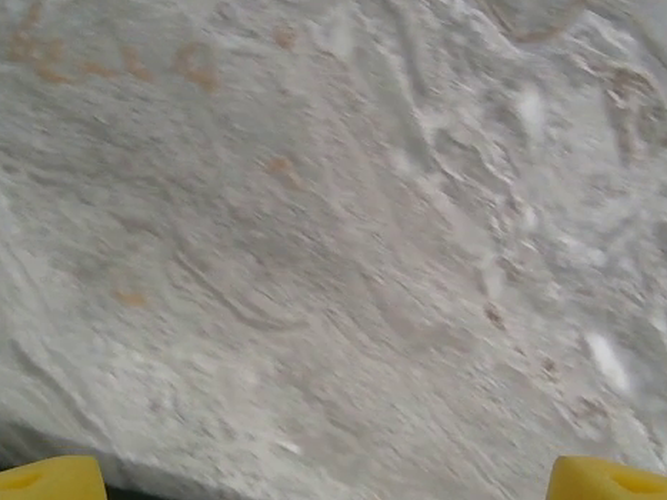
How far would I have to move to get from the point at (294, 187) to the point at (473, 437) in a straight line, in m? ~0.11 m
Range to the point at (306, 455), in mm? ~172 mm
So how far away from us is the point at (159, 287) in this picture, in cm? ~16 cm
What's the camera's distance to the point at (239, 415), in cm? ~16 cm
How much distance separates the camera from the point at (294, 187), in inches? ~7 in
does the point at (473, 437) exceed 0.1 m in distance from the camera yes
